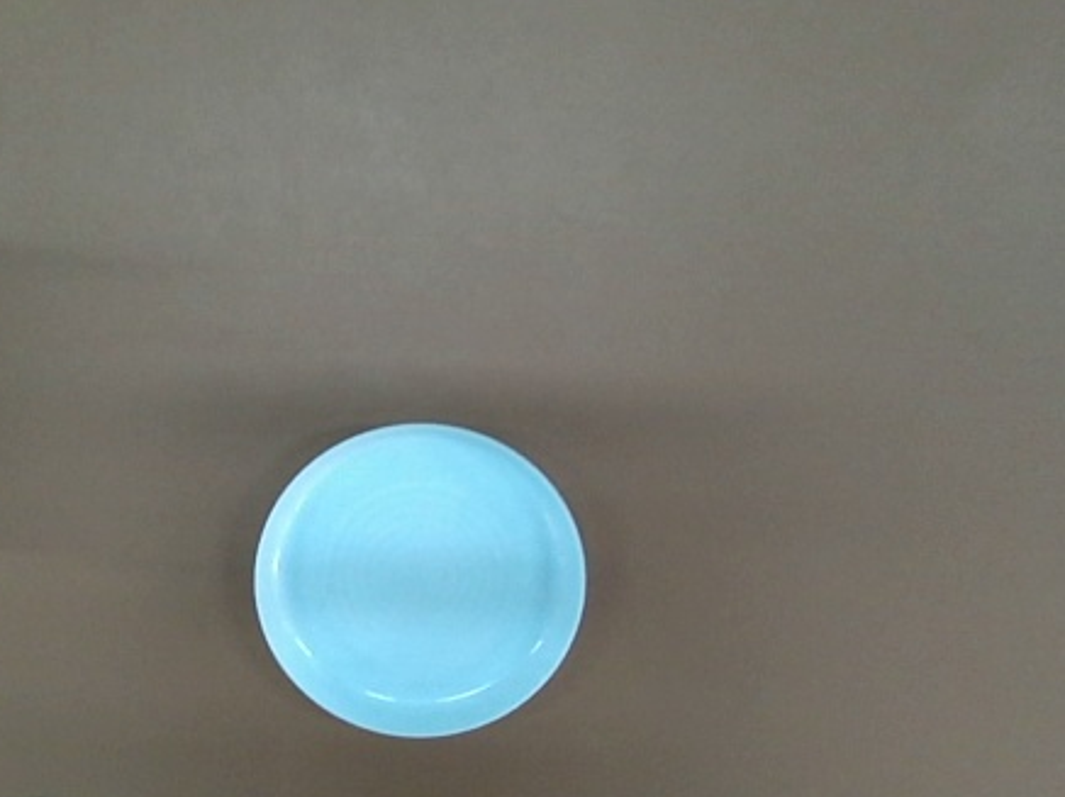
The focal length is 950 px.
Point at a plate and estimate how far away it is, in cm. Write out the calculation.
Pixel: (422, 569)
Opposite edges: (254, 581), (583, 581)
Span in pixels = 583 - 254 = 329 px
Real span ≈ 18.5 cm
Distance = focal length * real span / span in pixels = 950 * 18.5 / 329 = 53.4 cm
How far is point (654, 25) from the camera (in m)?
0.47
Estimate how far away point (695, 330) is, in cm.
50.6
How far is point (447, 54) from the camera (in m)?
0.48
